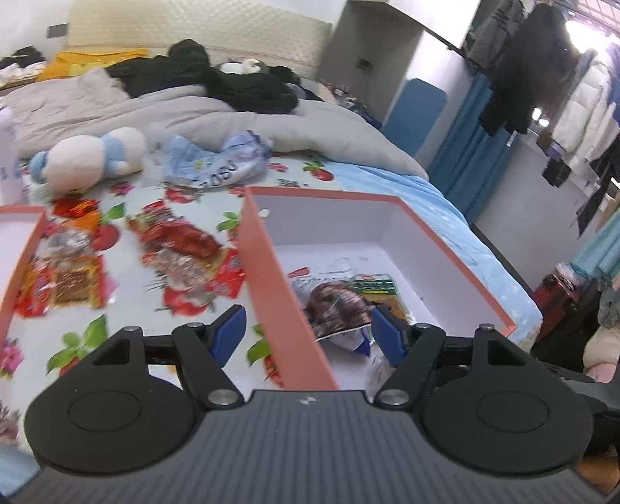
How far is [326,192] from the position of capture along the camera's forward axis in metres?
0.474

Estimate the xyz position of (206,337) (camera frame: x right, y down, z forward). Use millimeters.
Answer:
(-39, 35, 100)

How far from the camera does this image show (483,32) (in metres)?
1.010

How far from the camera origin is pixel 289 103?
907mm

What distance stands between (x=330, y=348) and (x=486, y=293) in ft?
0.808

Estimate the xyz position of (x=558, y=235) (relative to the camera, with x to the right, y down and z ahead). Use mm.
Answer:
(1810, -62, 1521)

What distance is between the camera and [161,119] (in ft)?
1.884

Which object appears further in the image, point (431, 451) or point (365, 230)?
point (365, 230)

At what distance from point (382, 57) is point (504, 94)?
1082 mm

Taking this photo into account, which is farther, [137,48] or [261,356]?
[137,48]

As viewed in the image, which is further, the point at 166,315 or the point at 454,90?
the point at 454,90

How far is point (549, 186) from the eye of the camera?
1546 mm

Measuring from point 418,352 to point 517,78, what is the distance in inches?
58.94

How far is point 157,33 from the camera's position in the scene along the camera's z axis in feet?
4.063

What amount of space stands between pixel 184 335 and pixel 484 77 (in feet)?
8.354

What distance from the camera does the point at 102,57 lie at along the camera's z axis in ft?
3.574

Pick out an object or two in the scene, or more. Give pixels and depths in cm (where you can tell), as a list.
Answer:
- plush toy (89, 159): 39.0 cm
- fruit-print sheet (128, 321)
- orange box (271, 271): 31.8 cm

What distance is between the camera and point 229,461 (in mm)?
40
